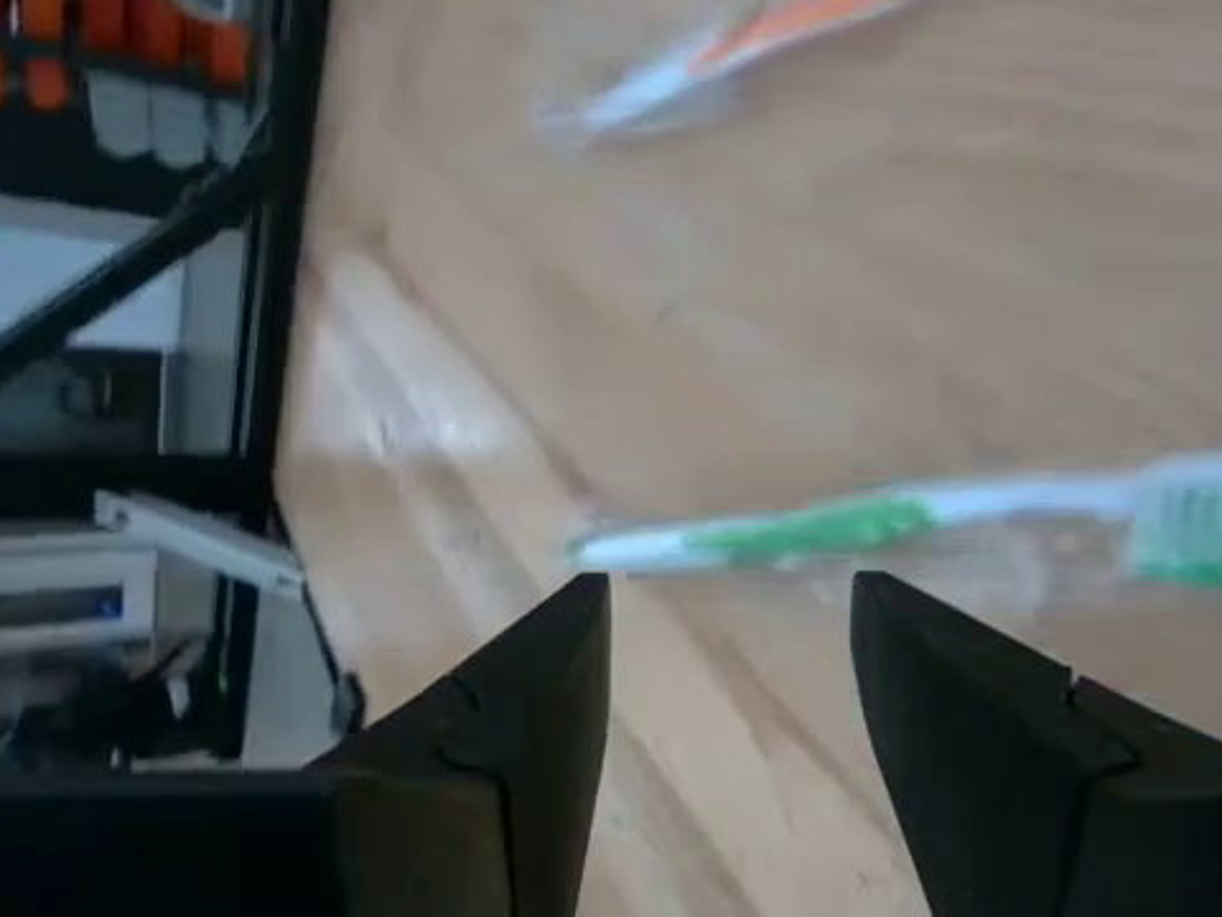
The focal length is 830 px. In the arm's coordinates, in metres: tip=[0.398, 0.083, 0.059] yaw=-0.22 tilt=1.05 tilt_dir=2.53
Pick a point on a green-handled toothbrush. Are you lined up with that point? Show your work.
Green-handled toothbrush: at (871, 523)
Going straight down, the gripper lands at: (991, 568)
Offset right in the picture ≈ -0.024 m
Offset up in the picture ≈ 0.006 m
Picture right, in the arm's axes = (cos(yaw), sin(yaw)) = (cos(-0.22), sin(-0.22)) = (0.976, -0.218)
Picture up, in the arm's axes = (-sin(yaw), cos(yaw)) = (0.218, 0.976)
Move = offset right × picture right + offset up × picture up = -0.024 × (0.976, -0.218) + 0.006 × (0.218, 0.976) = (-0.022, 0.011) m
New position = tip + move = (0.398, 0.083) + (-0.022, 0.011) = (0.376, 0.094) m
Distance to move = √((-0.022)² + 0.011²) = 0.025 m
Lined up (within 0.02 m)? 0.025 ≥ 0.02, so no
